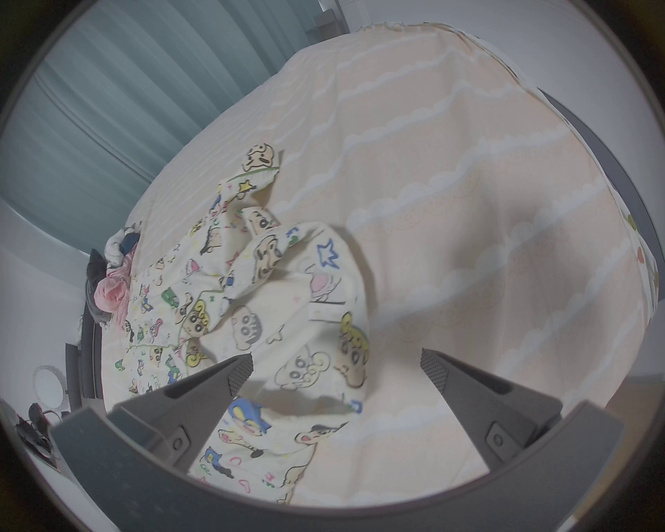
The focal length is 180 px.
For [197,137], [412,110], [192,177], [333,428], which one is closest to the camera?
[333,428]

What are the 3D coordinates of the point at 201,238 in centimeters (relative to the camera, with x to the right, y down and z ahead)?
(-20.1, -4.2, 23.5)

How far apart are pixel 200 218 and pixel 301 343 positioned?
1.049 ft

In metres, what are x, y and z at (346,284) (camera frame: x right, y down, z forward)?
(0.011, 0.014, 0.137)

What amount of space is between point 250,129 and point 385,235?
0.466 meters

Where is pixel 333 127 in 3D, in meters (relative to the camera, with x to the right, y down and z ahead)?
(0.002, -0.158, 0.174)

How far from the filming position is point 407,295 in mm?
120

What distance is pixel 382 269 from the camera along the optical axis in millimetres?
131

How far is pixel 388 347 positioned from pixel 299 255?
106 millimetres

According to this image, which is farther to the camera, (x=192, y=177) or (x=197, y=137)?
(x=197, y=137)

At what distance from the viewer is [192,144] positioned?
0.687 meters

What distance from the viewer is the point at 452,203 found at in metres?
0.117

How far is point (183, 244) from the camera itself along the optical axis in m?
0.260

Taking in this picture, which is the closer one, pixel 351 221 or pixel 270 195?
pixel 351 221

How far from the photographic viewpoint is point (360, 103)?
0.514ft

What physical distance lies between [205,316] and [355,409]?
7.37 inches

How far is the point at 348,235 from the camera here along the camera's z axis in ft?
0.483

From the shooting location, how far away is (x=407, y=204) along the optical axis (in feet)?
0.431

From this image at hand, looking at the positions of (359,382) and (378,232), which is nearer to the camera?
(359,382)

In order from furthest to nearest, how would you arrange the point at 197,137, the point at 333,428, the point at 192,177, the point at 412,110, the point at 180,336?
1. the point at 197,137
2. the point at 192,177
3. the point at 180,336
4. the point at 412,110
5. the point at 333,428

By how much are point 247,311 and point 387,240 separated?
14.5 cm

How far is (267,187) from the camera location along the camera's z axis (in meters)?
0.223

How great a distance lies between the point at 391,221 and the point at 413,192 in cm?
3.1
